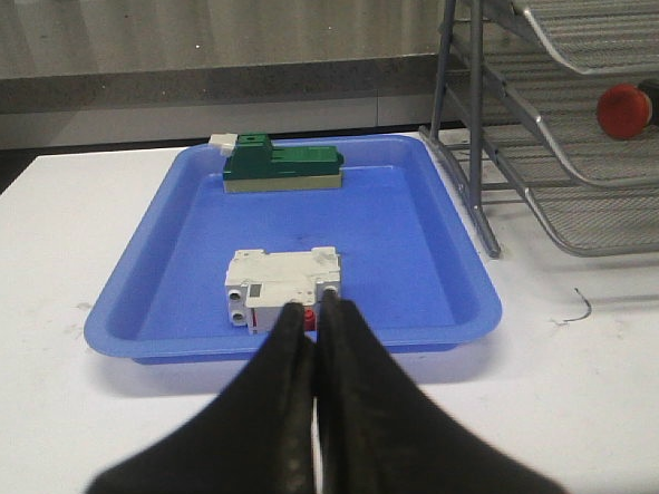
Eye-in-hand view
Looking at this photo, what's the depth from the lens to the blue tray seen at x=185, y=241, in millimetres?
Around 480 millimetres.
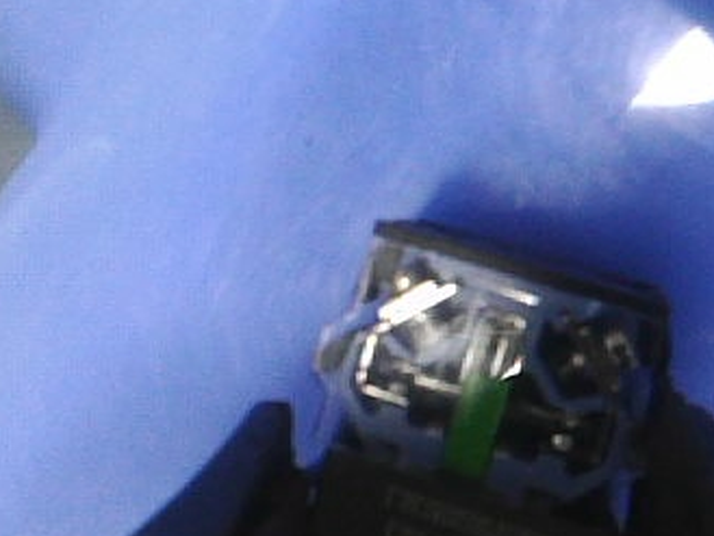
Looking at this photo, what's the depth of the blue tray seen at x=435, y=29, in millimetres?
Around 138 millimetres.
